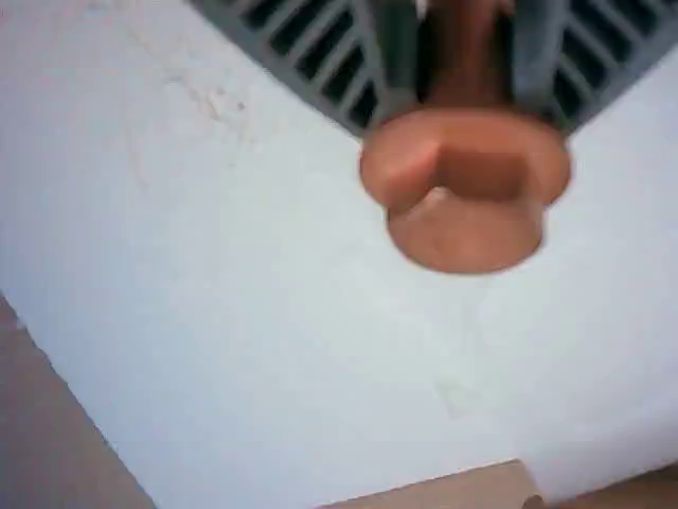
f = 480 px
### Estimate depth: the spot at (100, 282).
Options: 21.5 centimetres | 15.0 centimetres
21.5 centimetres

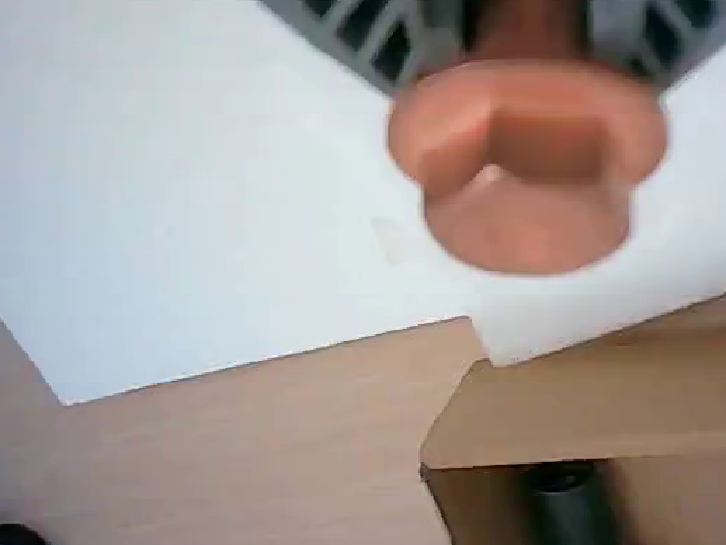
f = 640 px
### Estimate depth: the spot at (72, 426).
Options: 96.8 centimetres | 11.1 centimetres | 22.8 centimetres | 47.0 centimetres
22.8 centimetres

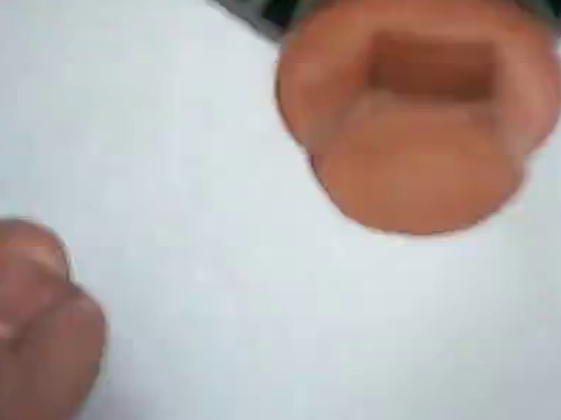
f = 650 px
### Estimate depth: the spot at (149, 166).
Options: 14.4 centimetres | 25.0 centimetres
14.4 centimetres

